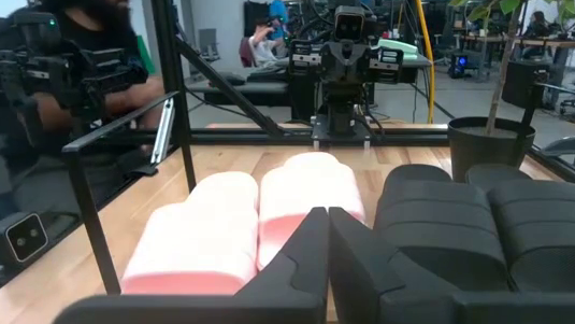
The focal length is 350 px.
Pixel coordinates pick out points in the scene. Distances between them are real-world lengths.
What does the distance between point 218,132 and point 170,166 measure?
0.175 m

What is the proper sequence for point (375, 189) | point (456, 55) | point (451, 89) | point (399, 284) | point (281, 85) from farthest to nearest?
1. point (456, 55)
2. point (451, 89)
3. point (281, 85)
4. point (375, 189)
5. point (399, 284)

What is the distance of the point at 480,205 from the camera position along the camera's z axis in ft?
0.917

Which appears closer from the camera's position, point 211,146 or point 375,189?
point 375,189

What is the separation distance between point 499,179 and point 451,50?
4.994m

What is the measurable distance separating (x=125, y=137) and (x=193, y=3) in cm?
436.8

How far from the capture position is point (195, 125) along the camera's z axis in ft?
2.978

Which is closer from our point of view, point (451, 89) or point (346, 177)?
point (346, 177)

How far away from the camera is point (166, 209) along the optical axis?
299 millimetres

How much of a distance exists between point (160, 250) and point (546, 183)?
32.1cm

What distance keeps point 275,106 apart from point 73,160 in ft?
3.207

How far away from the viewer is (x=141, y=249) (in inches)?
10.50

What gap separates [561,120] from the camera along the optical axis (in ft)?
11.856

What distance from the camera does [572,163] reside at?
602mm

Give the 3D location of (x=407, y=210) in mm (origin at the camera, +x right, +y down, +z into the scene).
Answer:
(100, 40, 288)

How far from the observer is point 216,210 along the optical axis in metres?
0.292

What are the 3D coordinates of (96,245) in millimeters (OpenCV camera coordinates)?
(-131, 57, 243)

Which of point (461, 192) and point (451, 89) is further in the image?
point (451, 89)

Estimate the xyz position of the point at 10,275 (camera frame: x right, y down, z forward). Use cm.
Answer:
(-30.0, 12.2, 38.7)

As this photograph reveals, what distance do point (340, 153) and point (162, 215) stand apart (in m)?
0.464

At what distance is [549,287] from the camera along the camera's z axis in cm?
24.0

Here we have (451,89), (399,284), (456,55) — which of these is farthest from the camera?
(456,55)

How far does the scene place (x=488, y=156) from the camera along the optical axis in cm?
46.9
